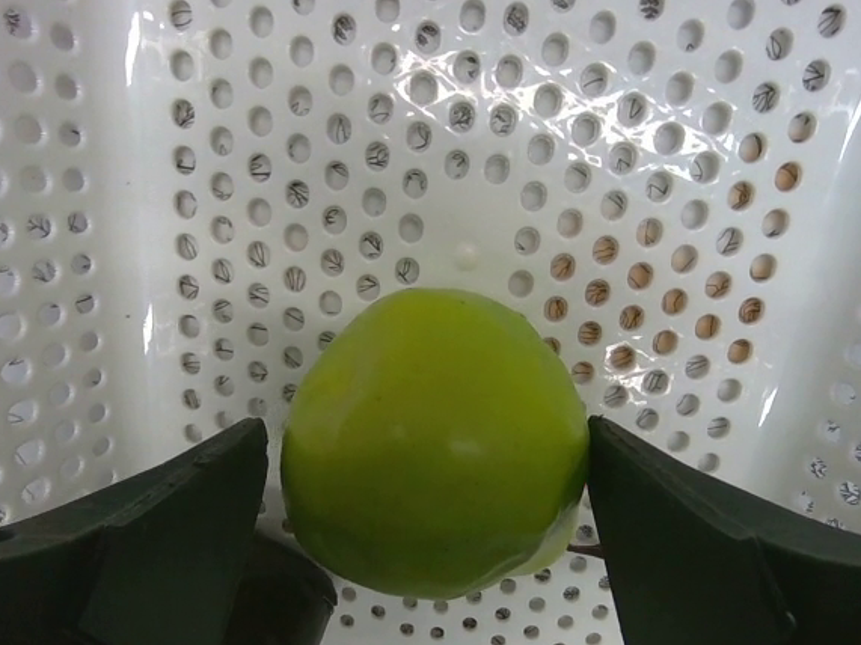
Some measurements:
Estimate the distance between the fingertips and the green fruit seen at (435, 443).
A: 0.094m
B: 0.031m
C: 0.054m
D: 0.017m

B

